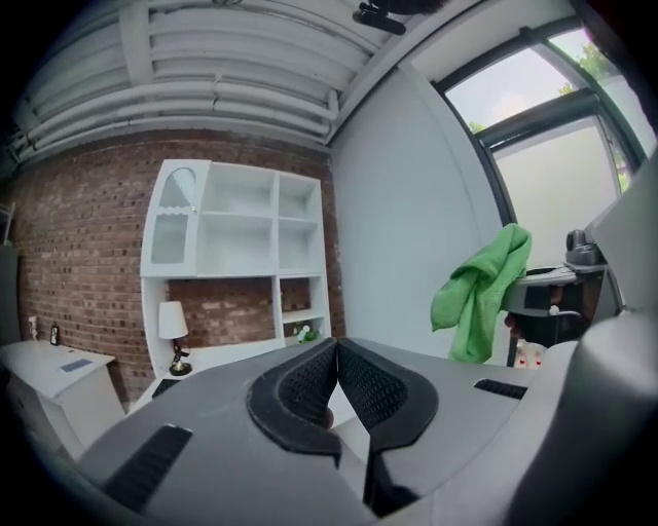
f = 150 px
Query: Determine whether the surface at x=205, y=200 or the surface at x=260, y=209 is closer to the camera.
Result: surface at x=205, y=200
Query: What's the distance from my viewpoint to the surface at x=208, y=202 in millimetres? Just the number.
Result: 761
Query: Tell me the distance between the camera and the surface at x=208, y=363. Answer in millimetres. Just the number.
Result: 640
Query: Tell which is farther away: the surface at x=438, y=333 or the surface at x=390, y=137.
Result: surface at x=390, y=137
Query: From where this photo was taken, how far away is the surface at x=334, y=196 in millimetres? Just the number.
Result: 1495
